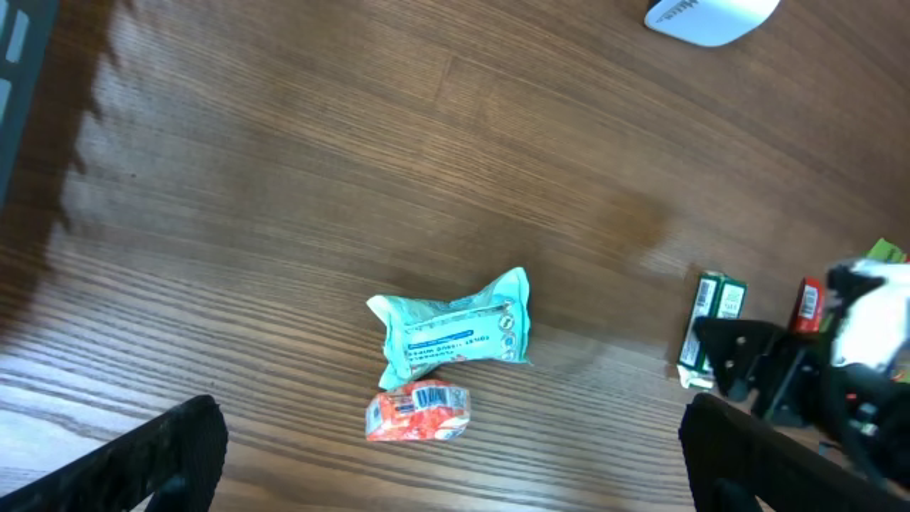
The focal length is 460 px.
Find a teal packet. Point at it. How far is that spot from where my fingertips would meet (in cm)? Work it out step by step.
Where the fingertips would meet: pixel (452, 420), depth ≈ 9.5 cm
Teal packet: pixel (472, 327), depth ≈ 33.6 cm
Ahead = object depth - fingertip depth = 33.6 - 9.5 = 24.1 cm
Right of the fingertips ≈ 1.2 cm
Down from the fingertips ≈ 1.8 cm
Straight-line distance = sqrt(ahead^2 + right^2 + down^2) = sqrt(24.1^2 + 1.2^2 + 1.8^2) = 24.2 cm
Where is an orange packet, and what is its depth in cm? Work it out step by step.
Pixel: (421, 411)
Edges: (367, 410), (468, 410)
Size in pixels = 468 - 367 = 101 px
Physical size ≈ 7.3 cm
Distance from the camera = focal length * physical size / size in pixels = 460 * 7.3 / 101 = 33.2 cm
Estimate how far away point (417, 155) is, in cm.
35.5
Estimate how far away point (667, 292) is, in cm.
43.5
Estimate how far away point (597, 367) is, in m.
0.42
